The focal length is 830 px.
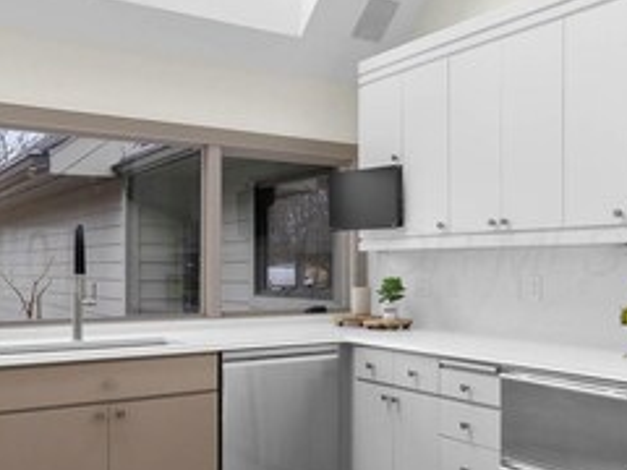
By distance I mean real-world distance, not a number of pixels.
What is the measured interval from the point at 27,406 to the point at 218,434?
824mm

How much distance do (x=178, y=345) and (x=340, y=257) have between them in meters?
1.56

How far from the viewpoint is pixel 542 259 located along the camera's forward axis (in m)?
3.96

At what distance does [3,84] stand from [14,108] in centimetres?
11

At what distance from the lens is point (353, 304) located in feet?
16.3

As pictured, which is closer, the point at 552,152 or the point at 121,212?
the point at 552,152

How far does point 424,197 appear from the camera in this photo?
423cm

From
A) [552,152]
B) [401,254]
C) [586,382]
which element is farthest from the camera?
[401,254]

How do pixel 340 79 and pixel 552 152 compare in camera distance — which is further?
pixel 340 79

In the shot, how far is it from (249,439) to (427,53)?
82.5 inches

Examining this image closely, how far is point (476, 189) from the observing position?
3855 millimetres

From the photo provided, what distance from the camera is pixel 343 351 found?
428 centimetres

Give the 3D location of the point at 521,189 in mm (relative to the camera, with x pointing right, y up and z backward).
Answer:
(931, 203, -3579)

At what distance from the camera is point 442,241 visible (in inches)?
162

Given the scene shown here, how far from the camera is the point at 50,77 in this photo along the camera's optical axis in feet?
14.1

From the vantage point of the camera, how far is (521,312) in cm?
409

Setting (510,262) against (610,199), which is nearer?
(610,199)

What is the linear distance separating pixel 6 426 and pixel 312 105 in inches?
96.9

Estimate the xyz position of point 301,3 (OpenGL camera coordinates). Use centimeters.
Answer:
(-4, 128, -470)

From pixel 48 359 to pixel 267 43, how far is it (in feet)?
6.86

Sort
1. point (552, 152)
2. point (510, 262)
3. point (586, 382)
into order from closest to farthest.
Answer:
1. point (586, 382)
2. point (552, 152)
3. point (510, 262)

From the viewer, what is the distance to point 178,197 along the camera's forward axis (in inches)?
191

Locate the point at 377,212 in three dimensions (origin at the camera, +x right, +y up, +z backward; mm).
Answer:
(364, 118, -4488)
